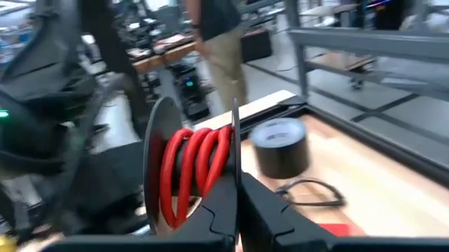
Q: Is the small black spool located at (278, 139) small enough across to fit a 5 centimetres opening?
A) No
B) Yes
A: A) No
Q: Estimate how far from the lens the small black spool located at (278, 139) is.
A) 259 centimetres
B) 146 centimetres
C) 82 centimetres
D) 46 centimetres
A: D) 46 centimetres
